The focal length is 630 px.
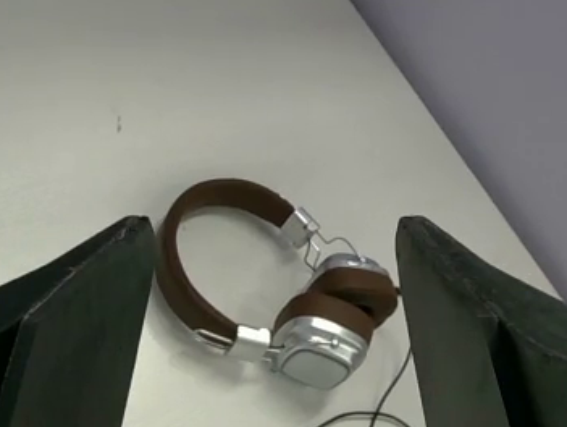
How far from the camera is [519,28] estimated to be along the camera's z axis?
0.753 m

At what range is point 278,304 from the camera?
0.549 meters

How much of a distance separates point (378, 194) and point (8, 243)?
1.280 feet

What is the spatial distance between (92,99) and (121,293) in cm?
46.6

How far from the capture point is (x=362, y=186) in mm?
689

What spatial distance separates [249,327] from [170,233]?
3.69 inches

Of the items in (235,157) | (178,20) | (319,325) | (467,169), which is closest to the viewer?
(319,325)

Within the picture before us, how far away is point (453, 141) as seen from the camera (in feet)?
2.816

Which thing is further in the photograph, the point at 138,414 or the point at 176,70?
the point at 176,70

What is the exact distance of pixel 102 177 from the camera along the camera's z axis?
0.518 metres

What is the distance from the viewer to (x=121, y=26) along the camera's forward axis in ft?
2.028

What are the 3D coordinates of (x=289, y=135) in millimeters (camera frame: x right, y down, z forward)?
(7, -84, 671)

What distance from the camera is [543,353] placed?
0.215 ft

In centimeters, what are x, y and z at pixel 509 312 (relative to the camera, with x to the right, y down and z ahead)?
(3.1, 1.3, 8.6)

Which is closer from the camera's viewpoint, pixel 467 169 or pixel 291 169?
pixel 291 169

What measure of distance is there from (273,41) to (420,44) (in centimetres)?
23.1

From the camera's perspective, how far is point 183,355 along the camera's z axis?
18.85 inches

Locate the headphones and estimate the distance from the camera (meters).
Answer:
(268, 287), 0.553 meters
